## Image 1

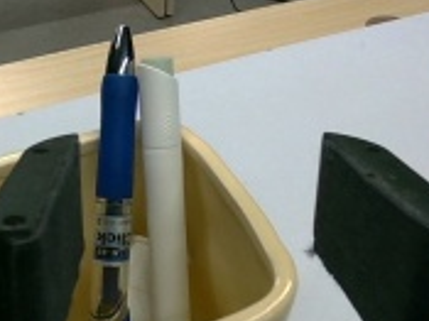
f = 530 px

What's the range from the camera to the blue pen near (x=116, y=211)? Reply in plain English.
Roughly 0.16 meters from the viewpoint.
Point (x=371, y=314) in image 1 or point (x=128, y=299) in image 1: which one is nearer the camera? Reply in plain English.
Point (x=371, y=314) in image 1 sits closer.
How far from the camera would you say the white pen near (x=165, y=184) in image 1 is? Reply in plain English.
Estimated at 0.17 meters.
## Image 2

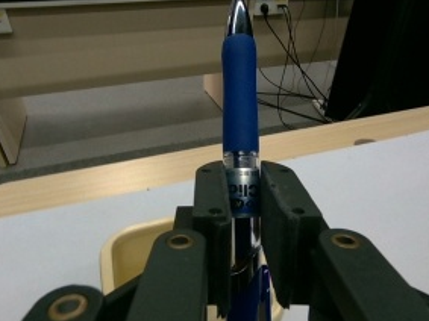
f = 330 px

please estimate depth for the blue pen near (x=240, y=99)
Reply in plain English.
I'd estimate 0.10 meters.
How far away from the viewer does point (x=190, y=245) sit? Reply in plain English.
It's about 0.06 meters away.
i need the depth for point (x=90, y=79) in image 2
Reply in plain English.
1.51 meters from the camera.
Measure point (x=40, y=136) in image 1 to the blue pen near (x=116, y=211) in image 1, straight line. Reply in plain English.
They're about 0.20 meters apart.
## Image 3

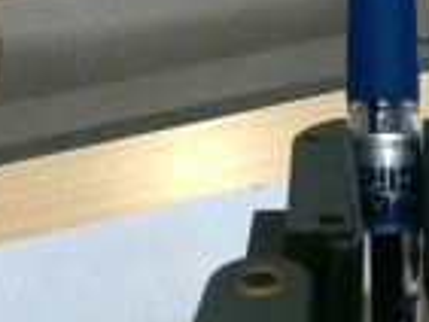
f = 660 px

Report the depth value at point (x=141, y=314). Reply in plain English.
I'd say 0.29 meters.
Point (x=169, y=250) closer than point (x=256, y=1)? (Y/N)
Y
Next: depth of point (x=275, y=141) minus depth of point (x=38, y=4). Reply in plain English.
My estimate is -1.94 meters.
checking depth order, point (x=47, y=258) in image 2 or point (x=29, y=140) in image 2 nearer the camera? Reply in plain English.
Point (x=47, y=258) in image 2 is closest.
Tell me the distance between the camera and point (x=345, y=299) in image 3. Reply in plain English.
It's about 0.07 meters away.
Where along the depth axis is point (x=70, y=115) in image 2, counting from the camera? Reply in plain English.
That's 2.04 meters.
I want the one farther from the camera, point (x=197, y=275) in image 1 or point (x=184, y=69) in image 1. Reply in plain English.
Point (x=184, y=69) in image 1 sits farther back.
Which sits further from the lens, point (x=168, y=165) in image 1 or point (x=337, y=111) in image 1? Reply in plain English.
Point (x=337, y=111) in image 1 sits farther back.
